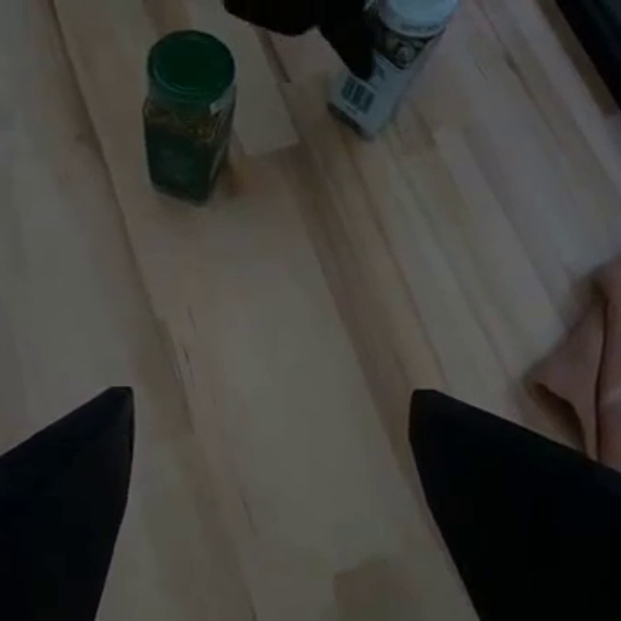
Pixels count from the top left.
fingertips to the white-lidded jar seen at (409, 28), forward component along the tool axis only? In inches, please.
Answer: about 9.9 inches
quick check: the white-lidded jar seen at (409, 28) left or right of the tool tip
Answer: right
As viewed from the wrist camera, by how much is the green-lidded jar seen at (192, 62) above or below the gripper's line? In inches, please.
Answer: up 3.0 inches
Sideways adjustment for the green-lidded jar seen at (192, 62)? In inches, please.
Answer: left 1.2 inches
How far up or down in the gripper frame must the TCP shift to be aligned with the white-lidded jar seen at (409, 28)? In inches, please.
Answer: up 3.8 inches
